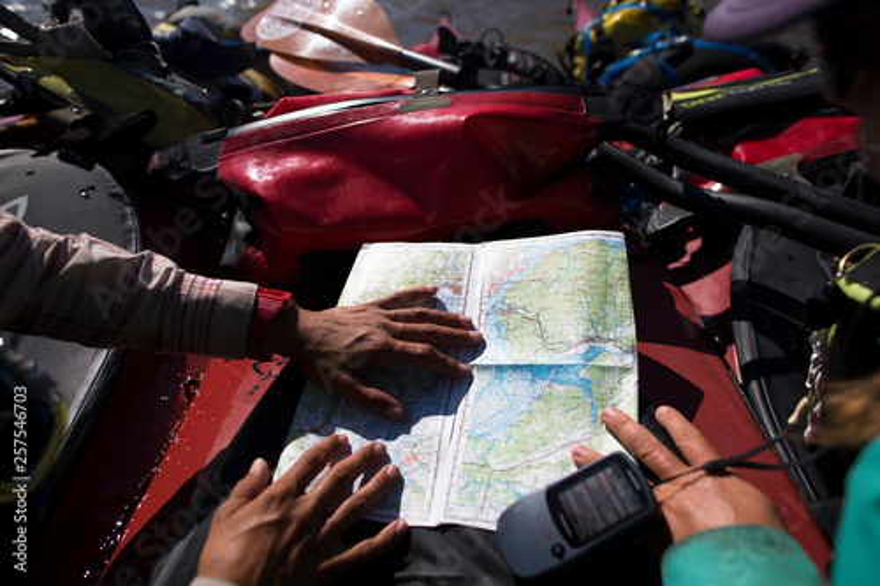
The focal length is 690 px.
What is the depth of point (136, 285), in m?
0.59
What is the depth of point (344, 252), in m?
0.75
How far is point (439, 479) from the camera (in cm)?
53.1
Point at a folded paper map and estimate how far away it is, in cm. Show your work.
Position in the image: (509, 382)
Opposite edges: (277, 474), (625, 256)
Size in pixels = sqrt((625 - 277)^2 + (474 - 256)^2) = 411 px
True size ≈ 34.4 cm
Distance from the camera = focal length * true size / size in pixels = 690 * 34.4 / 411 = 57.8 cm
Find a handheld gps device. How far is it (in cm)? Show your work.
Position in the image: (574, 516)
Opposite edges: (502, 553), (645, 479)
Size in pixels = sqrt((645 - 502)^2 + (553 - 479)^2) = 161 px
True size ≈ 10.6 cm
Distance from the camera = focal length * true size / size in pixels = 690 * 10.6 / 161 = 45.4 cm
